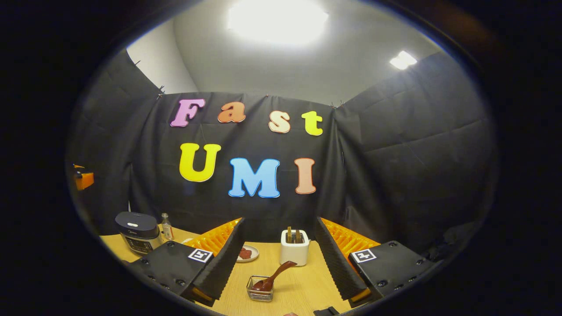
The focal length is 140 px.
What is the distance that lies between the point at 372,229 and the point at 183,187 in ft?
4.457

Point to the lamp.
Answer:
[277,19]

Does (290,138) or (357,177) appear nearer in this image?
(357,177)

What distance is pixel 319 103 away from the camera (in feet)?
4.558

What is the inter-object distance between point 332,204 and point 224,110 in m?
1.276

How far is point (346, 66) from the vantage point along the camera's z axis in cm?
173.7

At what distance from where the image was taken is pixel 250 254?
55.2 centimetres

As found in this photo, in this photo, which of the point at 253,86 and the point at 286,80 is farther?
the point at 253,86

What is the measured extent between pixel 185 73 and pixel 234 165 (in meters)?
3.042

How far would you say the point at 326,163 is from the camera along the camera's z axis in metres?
1.158

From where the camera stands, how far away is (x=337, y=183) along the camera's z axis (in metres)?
1.074

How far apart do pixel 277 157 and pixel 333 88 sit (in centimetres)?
242.9

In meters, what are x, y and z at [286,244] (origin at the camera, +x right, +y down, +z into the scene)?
(0.019, 0.403, 0.500)

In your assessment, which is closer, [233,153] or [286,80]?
[233,153]

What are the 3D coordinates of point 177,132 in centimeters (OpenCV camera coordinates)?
(-87.3, -26.6, 92.4)

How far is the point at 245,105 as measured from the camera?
116.7cm

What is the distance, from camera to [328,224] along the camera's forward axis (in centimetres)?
12.5

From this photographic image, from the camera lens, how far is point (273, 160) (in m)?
1.067
